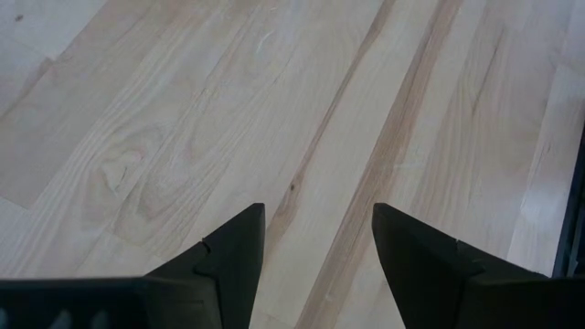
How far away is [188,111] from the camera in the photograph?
212 millimetres

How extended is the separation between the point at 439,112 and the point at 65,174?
281mm

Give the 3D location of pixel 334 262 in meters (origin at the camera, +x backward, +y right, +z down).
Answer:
(-0.206, 0.027, 0.067)

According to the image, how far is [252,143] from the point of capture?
215mm

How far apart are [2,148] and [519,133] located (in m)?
0.391

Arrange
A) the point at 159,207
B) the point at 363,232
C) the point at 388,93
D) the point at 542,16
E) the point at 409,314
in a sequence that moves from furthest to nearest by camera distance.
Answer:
the point at 542,16, the point at 388,93, the point at 363,232, the point at 159,207, the point at 409,314

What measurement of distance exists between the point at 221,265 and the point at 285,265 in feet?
0.478

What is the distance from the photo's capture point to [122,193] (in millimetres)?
193

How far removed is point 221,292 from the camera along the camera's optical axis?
6.2 centimetres

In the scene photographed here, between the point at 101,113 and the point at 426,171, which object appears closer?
the point at 101,113

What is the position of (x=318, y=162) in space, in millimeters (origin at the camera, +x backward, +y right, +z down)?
(-221, 18, -4)

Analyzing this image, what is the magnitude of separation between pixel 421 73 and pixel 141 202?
243 mm

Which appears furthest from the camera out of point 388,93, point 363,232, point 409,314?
point 388,93

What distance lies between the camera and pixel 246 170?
8.29 inches

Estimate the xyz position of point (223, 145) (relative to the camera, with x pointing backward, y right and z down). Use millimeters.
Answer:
(-211, -51, -15)

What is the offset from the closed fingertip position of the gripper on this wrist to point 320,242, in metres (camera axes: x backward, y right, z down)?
(-0.099, 0.008, 0.034)

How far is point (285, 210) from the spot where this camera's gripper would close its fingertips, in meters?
0.102

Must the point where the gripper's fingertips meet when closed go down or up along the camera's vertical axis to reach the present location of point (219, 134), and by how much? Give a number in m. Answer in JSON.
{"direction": "up", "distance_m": 0.042}

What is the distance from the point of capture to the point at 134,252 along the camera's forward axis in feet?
0.612

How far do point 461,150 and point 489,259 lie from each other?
20.8cm

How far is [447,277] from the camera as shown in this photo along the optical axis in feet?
0.205

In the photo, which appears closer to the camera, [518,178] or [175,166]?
[175,166]

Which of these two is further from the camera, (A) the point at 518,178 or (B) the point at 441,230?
(A) the point at 518,178

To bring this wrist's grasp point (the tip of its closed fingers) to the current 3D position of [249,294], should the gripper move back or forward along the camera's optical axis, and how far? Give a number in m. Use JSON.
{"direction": "back", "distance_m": 0.026}

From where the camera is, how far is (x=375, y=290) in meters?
0.206

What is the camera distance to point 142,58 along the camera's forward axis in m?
0.214

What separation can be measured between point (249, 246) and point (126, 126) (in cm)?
16.6
